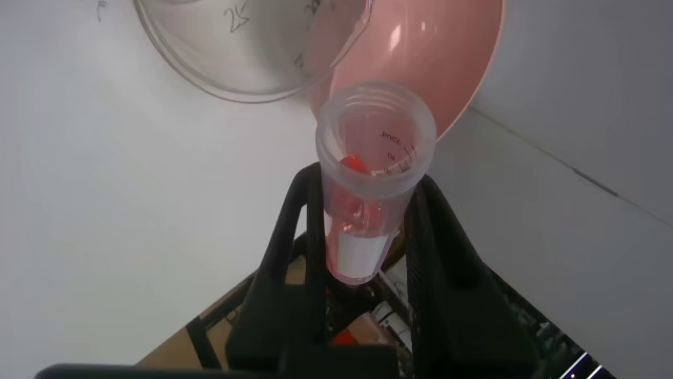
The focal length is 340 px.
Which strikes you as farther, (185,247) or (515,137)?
(515,137)

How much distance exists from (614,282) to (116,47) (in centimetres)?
51.7

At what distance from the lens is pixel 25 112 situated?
0.553ft

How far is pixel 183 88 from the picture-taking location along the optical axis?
208 millimetres

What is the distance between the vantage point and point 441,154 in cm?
56.5

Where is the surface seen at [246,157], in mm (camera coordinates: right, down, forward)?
(-69, -28, 271)

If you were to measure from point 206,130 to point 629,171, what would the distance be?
14.17 inches

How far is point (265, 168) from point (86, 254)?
14.3cm

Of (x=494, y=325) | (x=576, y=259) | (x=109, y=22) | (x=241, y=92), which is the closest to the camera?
(x=494, y=325)

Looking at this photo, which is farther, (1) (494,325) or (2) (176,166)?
(2) (176,166)

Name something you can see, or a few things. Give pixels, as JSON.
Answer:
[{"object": "red test tube", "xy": [370, 167]}]

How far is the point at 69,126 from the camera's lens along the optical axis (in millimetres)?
184

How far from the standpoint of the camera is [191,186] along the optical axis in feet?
0.84

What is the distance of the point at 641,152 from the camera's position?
281 millimetres

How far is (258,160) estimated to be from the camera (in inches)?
11.02

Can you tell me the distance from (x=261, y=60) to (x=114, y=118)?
0.313 feet

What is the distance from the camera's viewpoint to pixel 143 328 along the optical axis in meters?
0.33

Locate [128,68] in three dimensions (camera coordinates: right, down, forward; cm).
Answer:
(-11.1, -6.7, 18.3)
